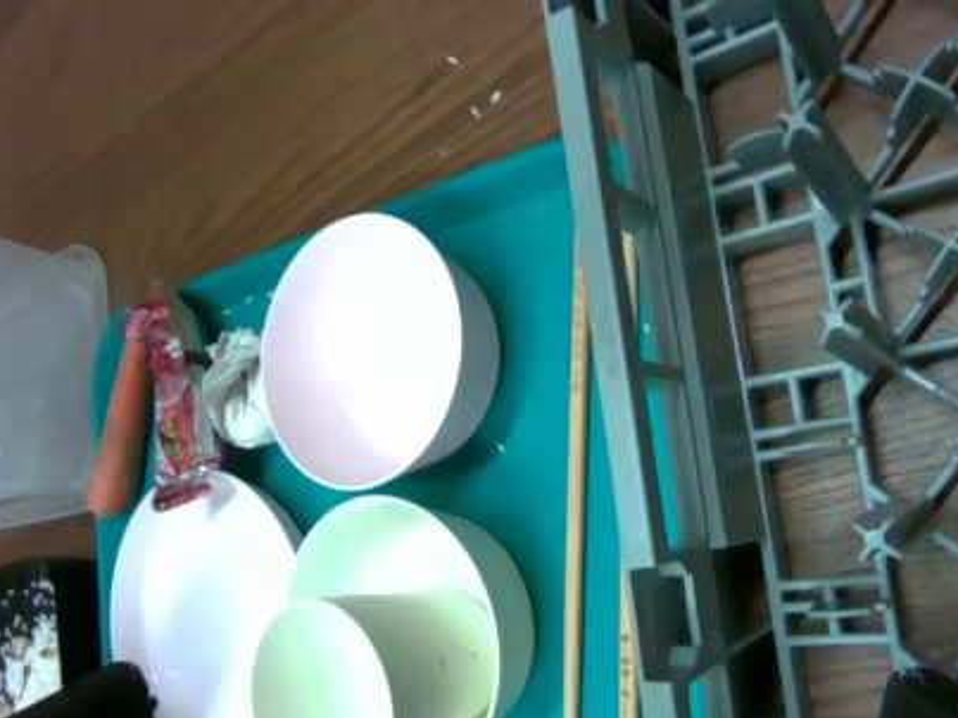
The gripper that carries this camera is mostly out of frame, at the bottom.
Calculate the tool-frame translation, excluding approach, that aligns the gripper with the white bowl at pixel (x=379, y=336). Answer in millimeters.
left by 71 and down by 47
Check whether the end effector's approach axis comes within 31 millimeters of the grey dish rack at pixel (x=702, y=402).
no
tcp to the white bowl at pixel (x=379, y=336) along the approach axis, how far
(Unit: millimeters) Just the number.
292
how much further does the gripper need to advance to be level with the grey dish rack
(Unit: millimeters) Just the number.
147
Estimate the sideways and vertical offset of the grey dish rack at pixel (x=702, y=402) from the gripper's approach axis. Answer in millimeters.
right by 56 and down by 21
